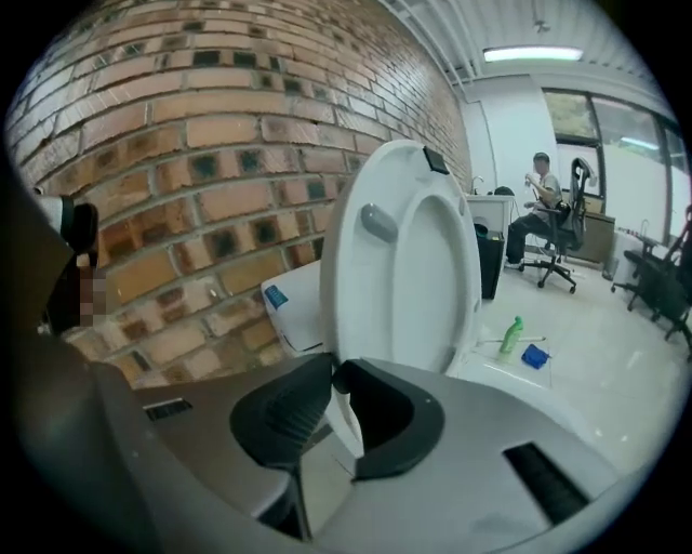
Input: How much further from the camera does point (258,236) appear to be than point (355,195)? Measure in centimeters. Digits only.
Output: 15.8
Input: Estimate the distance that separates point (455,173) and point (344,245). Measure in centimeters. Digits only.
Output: 166.3
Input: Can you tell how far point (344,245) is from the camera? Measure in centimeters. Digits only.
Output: 9.8
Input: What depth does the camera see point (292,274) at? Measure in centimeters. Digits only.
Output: 28.4
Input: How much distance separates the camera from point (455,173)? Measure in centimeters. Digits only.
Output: 111.2
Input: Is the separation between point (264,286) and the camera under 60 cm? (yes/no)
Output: Yes
